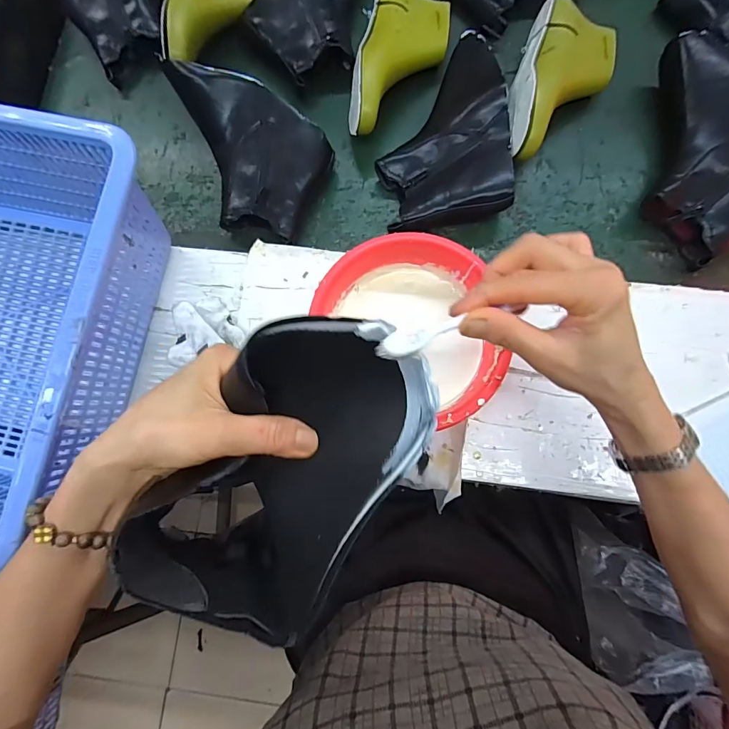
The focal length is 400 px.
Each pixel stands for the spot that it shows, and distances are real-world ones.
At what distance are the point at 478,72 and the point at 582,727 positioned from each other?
0.609 metres

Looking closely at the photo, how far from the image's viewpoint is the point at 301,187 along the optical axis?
1.612 ft

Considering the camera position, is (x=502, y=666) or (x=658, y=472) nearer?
(x=502, y=666)

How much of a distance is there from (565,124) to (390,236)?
13.44 inches

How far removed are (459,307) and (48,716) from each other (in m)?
0.637

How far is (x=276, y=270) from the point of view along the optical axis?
47.1cm

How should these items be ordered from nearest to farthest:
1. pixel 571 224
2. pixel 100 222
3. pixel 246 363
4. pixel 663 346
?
pixel 246 363 → pixel 100 222 → pixel 663 346 → pixel 571 224

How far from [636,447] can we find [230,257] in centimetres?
44.0

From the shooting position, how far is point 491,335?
0.830 feet

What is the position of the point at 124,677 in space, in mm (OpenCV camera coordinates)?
(-632, 822, 1049)

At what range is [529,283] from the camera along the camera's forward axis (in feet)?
0.806

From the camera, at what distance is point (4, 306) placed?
1.559 ft

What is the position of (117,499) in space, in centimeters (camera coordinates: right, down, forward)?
(-15.6, 8.5, 25.1)

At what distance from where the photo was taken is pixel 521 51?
53.8 cm

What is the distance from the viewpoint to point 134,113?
0.572m

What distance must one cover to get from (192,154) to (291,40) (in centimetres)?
20.2

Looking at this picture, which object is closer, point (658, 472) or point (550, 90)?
point (658, 472)

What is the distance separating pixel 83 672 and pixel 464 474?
1211 millimetres

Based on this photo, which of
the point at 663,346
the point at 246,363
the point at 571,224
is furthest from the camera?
the point at 571,224

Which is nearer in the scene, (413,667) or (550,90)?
(413,667)

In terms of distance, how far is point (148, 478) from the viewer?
0.825 feet

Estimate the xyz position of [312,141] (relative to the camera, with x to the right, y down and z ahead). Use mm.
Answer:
(-64, -272, 487)

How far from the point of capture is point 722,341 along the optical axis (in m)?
0.444
